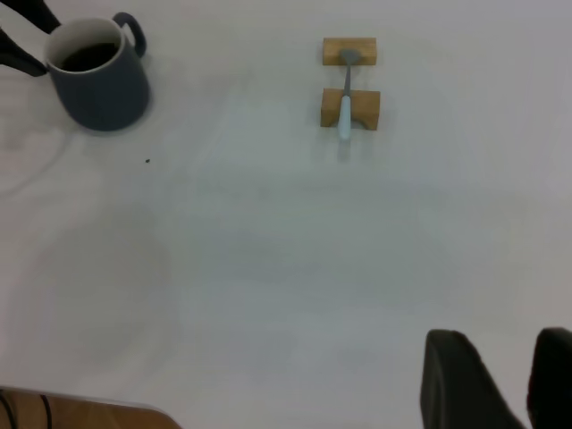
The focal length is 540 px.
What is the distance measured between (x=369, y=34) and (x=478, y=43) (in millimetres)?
130

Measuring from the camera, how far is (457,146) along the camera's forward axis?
0.58 metres

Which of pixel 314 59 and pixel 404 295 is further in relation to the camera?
pixel 314 59

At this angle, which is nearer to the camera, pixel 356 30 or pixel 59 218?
pixel 59 218

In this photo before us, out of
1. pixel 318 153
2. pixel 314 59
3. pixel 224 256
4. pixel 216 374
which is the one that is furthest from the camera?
pixel 314 59

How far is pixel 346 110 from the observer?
22.46 inches

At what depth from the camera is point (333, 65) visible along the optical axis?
640mm

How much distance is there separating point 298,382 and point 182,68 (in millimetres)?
386

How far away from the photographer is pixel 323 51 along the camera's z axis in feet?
2.08

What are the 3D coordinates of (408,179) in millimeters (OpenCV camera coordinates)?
(131, -42, 561)

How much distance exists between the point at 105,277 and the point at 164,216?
81 millimetres

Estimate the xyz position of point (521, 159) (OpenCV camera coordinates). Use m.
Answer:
(0.250, -0.063, 0.572)

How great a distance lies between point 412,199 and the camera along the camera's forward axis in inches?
21.59

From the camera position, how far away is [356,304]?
494 millimetres

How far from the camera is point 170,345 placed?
1.563 ft

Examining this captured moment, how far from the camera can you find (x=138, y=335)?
1.579ft

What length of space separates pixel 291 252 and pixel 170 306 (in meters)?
0.12

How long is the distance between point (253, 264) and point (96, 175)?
0.637 feet

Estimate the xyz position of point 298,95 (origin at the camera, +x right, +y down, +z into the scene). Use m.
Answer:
(0.019, -0.142, 0.619)

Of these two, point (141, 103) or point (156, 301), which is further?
point (141, 103)

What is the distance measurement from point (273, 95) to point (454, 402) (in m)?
0.56

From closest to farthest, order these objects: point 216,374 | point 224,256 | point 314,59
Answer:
point 216,374 < point 224,256 < point 314,59

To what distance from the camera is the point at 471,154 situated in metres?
0.58
